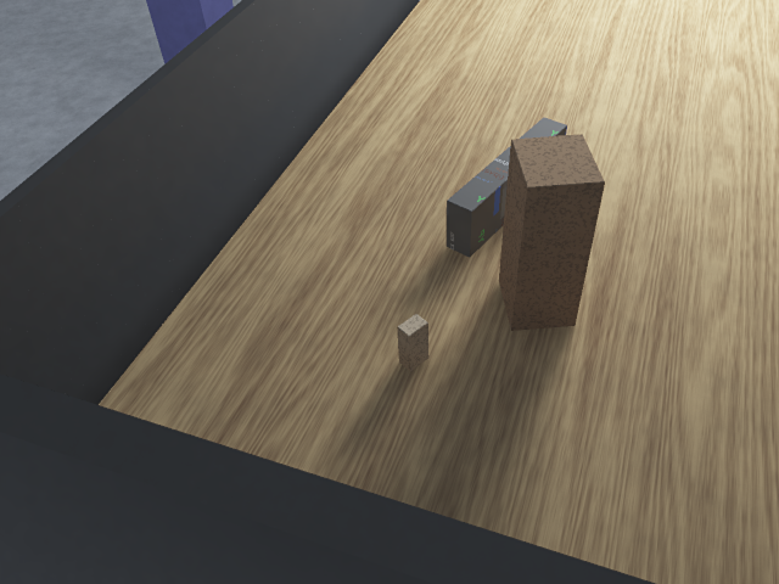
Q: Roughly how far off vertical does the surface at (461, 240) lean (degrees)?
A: 0 deg.
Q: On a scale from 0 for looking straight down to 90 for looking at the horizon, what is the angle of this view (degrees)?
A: 45 deg.
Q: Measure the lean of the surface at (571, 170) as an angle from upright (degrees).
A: 90 deg.
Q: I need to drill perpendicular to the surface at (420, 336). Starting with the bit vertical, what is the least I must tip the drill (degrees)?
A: 89 deg.
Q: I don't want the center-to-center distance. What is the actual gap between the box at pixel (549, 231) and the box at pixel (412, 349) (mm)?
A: 105 millimetres.
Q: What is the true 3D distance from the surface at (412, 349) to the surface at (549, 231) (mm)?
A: 192 millimetres.
